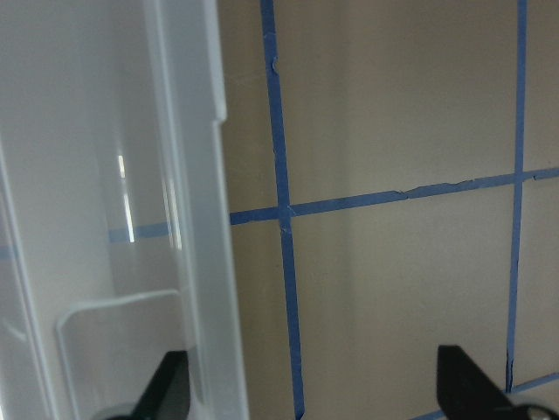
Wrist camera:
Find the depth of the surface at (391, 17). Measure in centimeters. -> 32.4 cm
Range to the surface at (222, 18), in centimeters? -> 29.0 cm
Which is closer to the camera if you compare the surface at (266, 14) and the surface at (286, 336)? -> the surface at (266, 14)
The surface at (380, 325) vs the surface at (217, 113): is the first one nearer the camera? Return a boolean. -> false
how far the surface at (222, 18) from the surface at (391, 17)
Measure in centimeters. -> 13.5 cm
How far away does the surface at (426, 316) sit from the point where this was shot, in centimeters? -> 39.3 cm
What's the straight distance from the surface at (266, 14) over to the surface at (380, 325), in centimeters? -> 28.4 cm
